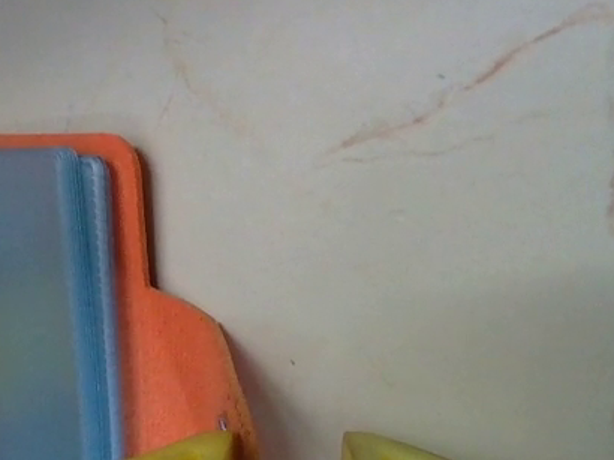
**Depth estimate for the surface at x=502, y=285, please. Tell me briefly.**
Approximately 74 millimeters.

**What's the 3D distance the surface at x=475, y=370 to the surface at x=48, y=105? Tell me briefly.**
The distance is about 111 millimeters.

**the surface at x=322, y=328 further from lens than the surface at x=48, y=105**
no

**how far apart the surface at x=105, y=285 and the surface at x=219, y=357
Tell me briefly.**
~28 millimeters

